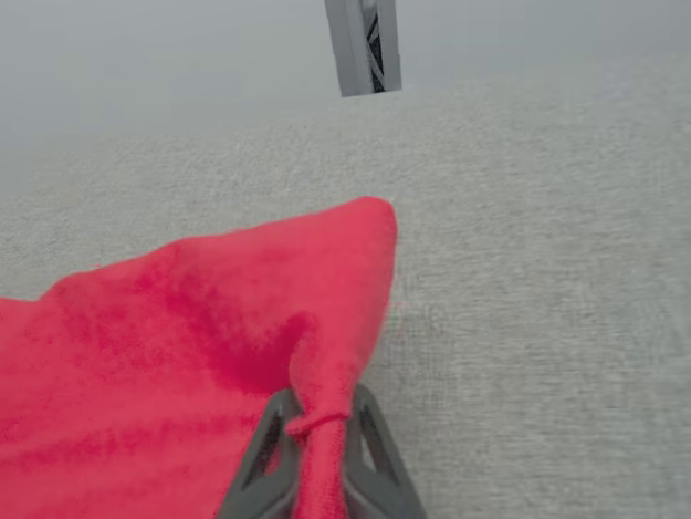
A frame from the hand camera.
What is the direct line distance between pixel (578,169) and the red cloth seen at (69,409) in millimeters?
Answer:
202 mm
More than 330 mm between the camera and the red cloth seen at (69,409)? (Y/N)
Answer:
N
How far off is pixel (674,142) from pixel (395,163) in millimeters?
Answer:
111 mm
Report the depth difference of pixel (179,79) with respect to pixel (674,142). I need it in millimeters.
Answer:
384 mm
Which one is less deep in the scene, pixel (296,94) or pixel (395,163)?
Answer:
pixel (395,163)
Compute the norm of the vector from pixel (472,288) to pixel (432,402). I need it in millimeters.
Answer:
47 mm
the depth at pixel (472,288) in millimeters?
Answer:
179 mm
